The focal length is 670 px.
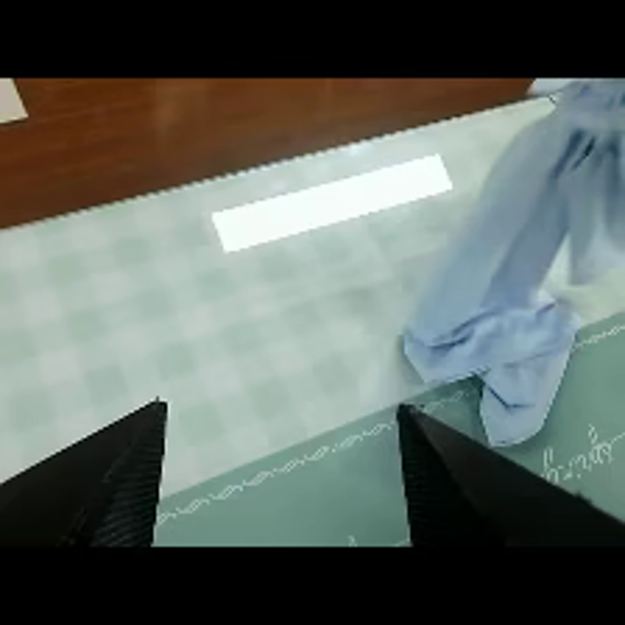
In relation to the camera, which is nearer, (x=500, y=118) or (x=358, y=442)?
(x=358, y=442)

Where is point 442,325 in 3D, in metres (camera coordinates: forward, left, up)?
(0.786, -0.177, -0.002)

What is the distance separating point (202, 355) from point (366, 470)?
0.213 m

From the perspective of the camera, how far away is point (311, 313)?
2.550ft

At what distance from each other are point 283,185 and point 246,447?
1.203 feet

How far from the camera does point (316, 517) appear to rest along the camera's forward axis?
25.78 inches

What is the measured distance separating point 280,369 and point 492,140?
505 millimetres

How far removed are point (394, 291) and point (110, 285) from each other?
1.097 feet

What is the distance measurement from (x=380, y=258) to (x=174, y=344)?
280 millimetres

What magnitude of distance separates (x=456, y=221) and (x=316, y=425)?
14.01 inches

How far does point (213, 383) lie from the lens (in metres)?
0.714

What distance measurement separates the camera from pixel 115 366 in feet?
2.327

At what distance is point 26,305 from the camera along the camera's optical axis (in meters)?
0.733

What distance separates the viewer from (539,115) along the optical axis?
40.31 inches

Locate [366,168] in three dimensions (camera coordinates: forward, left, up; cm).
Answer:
(91.5, -10.3, 21.1)

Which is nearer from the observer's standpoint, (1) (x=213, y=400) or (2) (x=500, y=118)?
(1) (x=213, y=400)

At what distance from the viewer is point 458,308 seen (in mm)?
776

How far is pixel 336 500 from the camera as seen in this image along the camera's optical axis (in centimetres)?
66.6

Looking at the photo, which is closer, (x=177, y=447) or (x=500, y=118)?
(x=177, y=447)

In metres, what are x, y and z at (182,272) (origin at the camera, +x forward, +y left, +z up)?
(0.785, 0.127, 0.060)

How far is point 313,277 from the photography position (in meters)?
0.805
